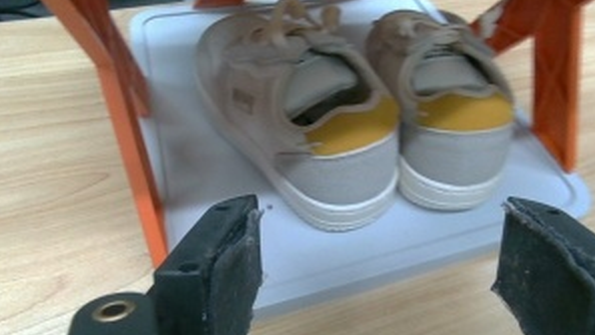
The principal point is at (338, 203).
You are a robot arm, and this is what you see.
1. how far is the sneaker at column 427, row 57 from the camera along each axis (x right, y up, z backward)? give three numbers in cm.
(4.5, 7.3, -21.8)
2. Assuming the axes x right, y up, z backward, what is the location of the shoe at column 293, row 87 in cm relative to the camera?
(-2.2, 5.5, -20.6)
